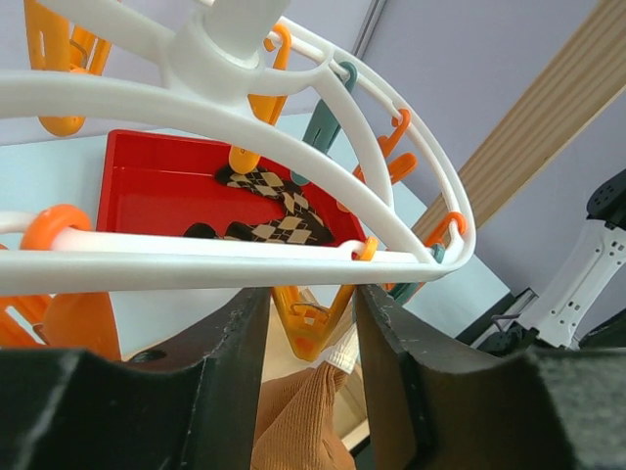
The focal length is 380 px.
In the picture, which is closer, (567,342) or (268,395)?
(268,395)

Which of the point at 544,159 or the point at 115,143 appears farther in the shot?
the point at 115,143

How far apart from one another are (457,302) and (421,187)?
0.335m

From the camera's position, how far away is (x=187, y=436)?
0.064 m

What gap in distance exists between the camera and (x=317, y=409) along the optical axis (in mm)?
207

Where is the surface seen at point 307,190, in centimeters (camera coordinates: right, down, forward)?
(-3.4, -10.3, 86.3)

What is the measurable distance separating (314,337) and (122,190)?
2.144 feet

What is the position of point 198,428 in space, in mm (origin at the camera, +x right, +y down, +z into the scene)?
(-21, 32, 65)

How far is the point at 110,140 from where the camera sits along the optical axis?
2.127 ft

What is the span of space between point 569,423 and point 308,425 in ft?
0.655

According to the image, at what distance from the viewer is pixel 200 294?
2.002 feet

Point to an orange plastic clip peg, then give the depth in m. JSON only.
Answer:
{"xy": [311, 317], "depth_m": 0.154}

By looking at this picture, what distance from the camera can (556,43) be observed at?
722 mm

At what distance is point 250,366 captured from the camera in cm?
11.0

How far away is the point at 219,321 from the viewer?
0.100 m

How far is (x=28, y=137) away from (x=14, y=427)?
33.01 inches

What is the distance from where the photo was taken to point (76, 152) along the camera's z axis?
0.708 meters

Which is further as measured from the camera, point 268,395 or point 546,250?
point 546,250
